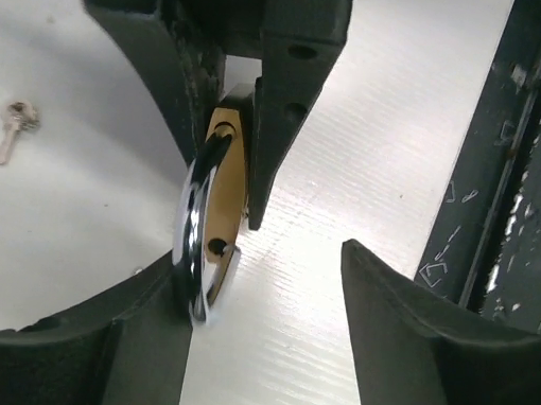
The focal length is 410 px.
Q1. What's the range from the camera to the point at (396,142)? [cm]
A1. 23.9

Q2. How far back is the point at (506,157) relative to the point at (166,6), as seen by the camera? [cm]
A2. 16.3

Q3. Calculate the distance from the point at (159,133) to the point at (396,142). [cm]
A3. 13.4

